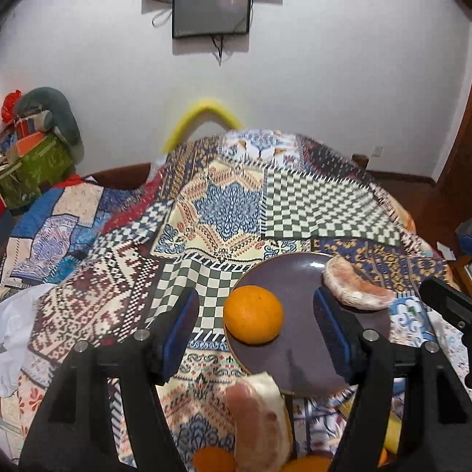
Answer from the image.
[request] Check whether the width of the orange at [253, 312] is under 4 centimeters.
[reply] nope
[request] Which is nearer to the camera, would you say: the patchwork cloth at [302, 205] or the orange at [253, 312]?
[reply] the orange
